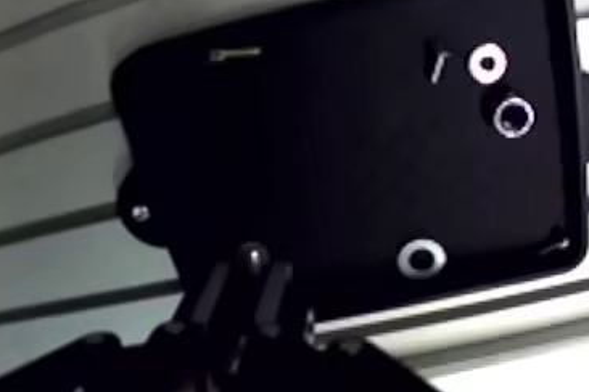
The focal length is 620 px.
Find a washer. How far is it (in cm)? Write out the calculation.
Position in the image: (420, 257)
Edges: (398, 259), (446, 259)
Span in pixels = 446 − 398 = 48 px
Real span ≈ 2.4 cm
Depth = focal length × real span ÷ span in pixels = 620 × 2.4 ÷ 48 = 31.0 cm
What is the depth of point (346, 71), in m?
0.262
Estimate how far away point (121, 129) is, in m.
0.273
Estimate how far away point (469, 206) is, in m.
0.295
